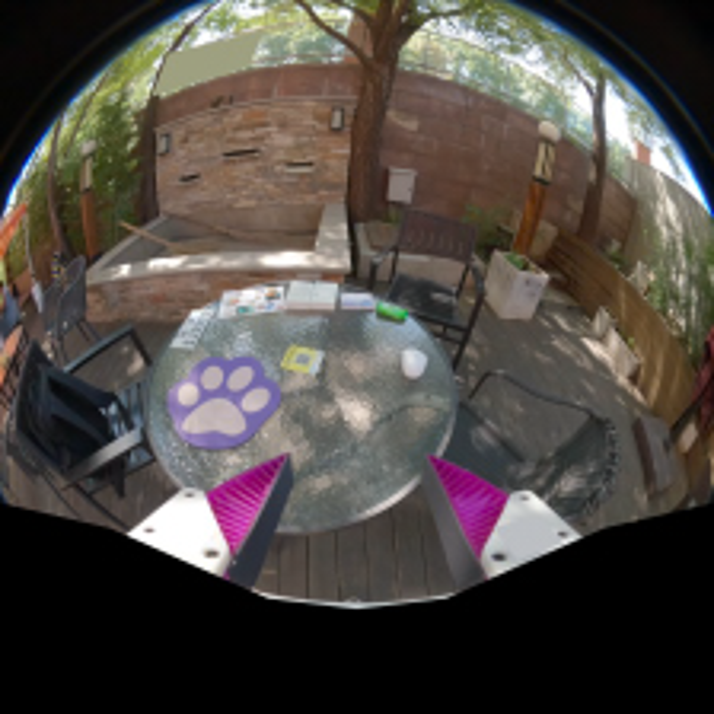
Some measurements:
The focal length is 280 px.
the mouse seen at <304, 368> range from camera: 0.65 m
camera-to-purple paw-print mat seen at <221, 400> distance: 0.56 m
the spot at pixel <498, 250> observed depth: 3.30 m
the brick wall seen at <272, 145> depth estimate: 2.38 m
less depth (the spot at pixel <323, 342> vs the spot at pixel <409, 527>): the spot at pixel <323, 342>
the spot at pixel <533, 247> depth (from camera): 3.31 m
